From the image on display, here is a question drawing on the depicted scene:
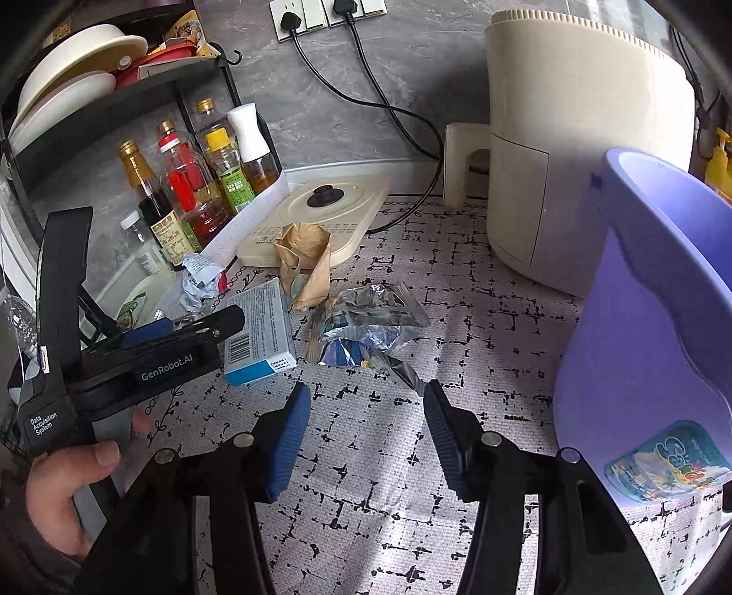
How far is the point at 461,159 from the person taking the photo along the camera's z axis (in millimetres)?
273

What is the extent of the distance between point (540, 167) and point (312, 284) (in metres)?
0.217

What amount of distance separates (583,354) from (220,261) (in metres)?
0.427

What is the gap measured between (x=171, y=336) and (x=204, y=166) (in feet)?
1.173

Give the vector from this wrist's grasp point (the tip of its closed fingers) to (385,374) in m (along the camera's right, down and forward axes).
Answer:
(0.015, 0.011, 0.088)

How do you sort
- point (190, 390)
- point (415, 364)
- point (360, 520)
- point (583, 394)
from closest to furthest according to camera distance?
point (583, 394)
point (360, 520)
point (415, 364)
point (190, 390)

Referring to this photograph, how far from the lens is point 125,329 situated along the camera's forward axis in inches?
11.29

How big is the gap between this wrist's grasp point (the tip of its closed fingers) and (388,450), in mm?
73

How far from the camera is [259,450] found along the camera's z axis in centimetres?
6.9

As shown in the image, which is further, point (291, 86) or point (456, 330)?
point (291, 86)

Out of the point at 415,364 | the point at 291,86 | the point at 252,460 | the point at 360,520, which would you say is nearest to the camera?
the point at 252,460

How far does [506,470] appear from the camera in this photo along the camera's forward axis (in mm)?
55

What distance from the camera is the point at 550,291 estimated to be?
0.237 meters

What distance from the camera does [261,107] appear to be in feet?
1.255

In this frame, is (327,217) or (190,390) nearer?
(190,390)

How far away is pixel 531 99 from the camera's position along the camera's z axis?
0.425ft

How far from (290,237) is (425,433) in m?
0.212

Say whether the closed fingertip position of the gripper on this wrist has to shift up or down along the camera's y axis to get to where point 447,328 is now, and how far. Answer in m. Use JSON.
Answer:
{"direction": "up", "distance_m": 0.024}

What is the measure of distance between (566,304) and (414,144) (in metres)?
0.307

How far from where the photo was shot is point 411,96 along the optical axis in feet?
1.038

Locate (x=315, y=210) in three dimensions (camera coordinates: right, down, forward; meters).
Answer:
(-0.071, -0.147, 0.376)

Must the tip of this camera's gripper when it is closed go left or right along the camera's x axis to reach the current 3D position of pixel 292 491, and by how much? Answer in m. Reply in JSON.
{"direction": "left", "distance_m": 0.053}

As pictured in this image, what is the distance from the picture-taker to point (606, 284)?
0.091 meters

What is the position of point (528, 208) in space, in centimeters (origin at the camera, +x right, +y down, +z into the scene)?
(13.7, -9.0, 19.7)

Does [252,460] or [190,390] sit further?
[190,390]

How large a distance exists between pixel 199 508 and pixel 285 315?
19.8 centimetres

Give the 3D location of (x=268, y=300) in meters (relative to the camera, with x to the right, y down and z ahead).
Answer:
(-0.097, -0.013, 0.269)
